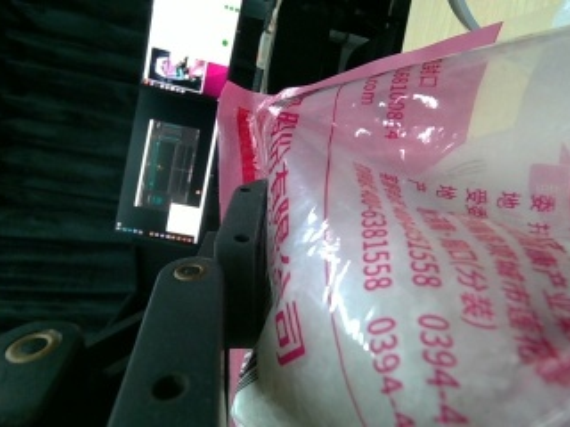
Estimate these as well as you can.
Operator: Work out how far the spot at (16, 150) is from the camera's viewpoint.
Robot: I'd estimate 1.865 m.
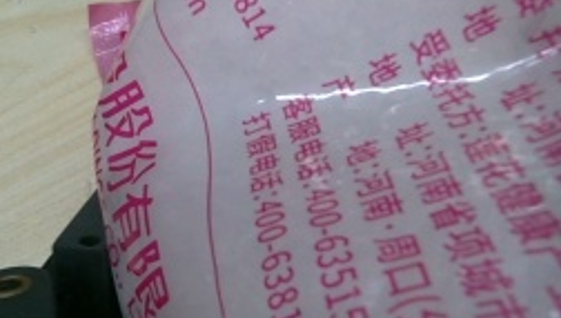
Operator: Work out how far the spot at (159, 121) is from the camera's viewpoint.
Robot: I'd estimate 0.080 m.
